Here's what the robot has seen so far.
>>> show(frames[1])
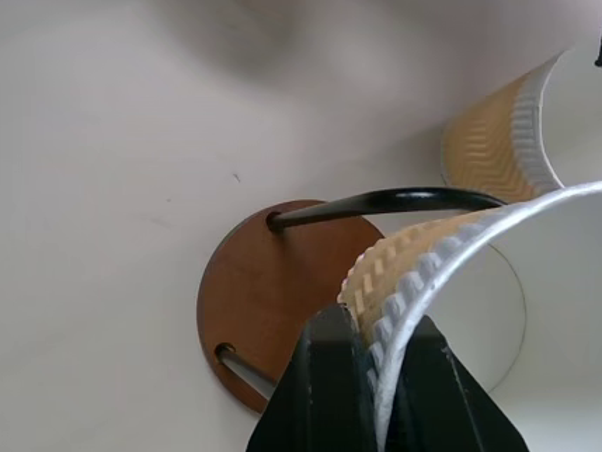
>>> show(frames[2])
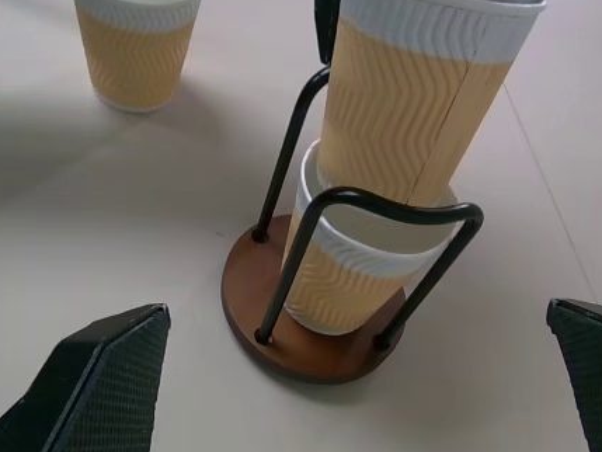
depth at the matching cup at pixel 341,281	9.1 inches
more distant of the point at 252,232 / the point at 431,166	the point at 252,232
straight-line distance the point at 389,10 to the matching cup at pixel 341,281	4.3 inches
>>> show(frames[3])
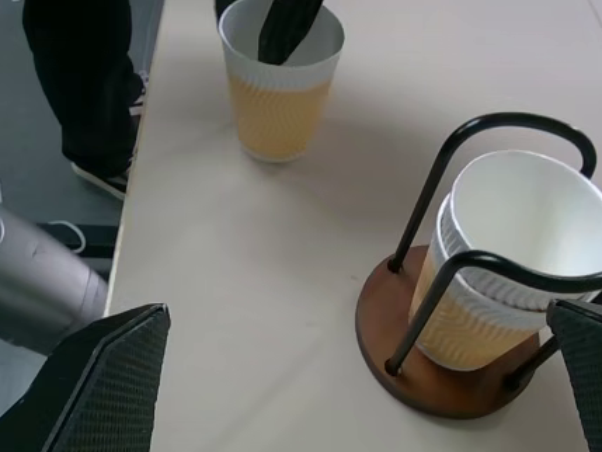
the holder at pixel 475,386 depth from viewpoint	10.9 inches
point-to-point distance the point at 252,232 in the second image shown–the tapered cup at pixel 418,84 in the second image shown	6.2 inches
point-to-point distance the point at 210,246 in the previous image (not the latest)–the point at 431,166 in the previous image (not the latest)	6.3 inches
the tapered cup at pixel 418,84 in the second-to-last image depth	6.9 inches
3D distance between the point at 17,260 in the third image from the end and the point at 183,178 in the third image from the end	3.1 inches
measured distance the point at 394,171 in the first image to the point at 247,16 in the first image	4.2 inches
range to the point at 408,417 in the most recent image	11.3 inches
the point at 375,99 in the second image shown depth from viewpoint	7.3 inches
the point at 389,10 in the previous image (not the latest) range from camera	6.4 inches
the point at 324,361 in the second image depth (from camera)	10.9 inches
